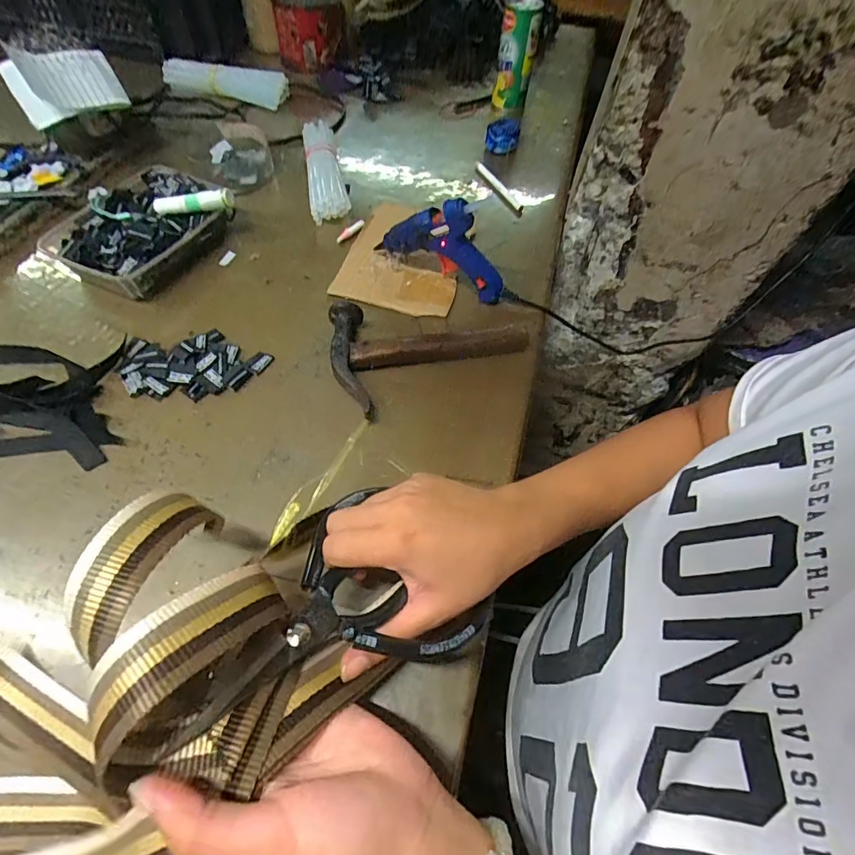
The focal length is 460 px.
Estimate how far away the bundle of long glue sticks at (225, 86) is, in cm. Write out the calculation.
Edges: (162, 76), (289, 92)
True size ≈ 18.7 cm
Size in the image = sqrt((289 - 162)^2 + (92 - 76)^2) = 128 px
Distance = focal length * true size / size in the image = 460 * 18.7 / 128 = 67.2 cm
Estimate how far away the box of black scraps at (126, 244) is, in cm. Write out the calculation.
Edges: (82, 280), (205, 181)
True size ≈ 16.8 cm
Size in the image = sqrt((205 - 82)^2 + (280 - 181)^2) = 158 px
Distance = focal length * true size / size in the image = 460 * 16.8 / 158 = 48.9 cm
